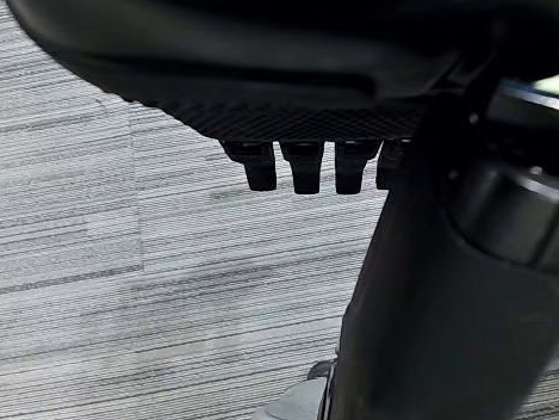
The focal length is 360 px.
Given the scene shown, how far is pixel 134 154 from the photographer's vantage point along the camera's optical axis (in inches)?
26.78

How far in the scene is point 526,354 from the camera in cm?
4.4

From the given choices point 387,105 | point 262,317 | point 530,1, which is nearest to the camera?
point 530,1

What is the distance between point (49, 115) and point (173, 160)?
0.243 m

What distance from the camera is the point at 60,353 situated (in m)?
0.605

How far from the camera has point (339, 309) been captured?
559 mm

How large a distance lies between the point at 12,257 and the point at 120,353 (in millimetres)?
250

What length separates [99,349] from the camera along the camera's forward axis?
1.963ft

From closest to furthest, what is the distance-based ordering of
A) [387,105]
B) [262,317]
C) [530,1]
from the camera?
[530,1], [387,105], [262,317]

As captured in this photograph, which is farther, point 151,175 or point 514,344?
point 151,175

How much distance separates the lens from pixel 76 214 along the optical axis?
26.13 inches

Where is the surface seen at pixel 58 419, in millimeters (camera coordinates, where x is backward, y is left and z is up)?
(-578, 335, -321)

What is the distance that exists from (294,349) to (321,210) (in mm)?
227

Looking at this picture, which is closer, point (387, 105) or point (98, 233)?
point (387, 105)

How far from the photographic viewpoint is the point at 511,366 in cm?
4.6

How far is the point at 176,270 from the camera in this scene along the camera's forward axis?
61.5cm

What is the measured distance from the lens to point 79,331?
0.610 metres

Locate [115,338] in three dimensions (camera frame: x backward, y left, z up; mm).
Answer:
(-599, 258, -205)

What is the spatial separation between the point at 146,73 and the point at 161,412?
2.038ft

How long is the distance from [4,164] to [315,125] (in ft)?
2.609

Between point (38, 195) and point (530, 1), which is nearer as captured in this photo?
point (530, 1)

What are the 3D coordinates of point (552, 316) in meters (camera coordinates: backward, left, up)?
(-0.041, -0.034, -0.013)

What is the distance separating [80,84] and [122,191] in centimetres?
22.3
